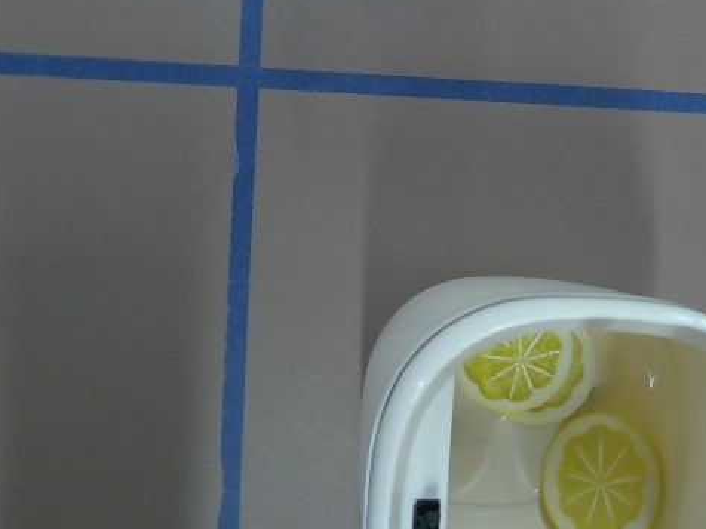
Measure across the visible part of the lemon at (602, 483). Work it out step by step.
Real span ~ 5.2 cm
Opposite edges: (542, 483), (660, 483)
Apparent span = 660 - 542 = 118 px
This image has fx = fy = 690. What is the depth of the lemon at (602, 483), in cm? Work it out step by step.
Distance = focal length * real span / apparent span = 690 * 5.2 / 118 = 30.4 cm
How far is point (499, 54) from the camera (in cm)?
33.3
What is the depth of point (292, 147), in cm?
32.4
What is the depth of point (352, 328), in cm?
32.7
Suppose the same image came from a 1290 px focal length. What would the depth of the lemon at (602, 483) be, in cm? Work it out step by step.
Distance = focal length * real span / apparent span = 1290 * 5.2 / 118 = 56.8 cm
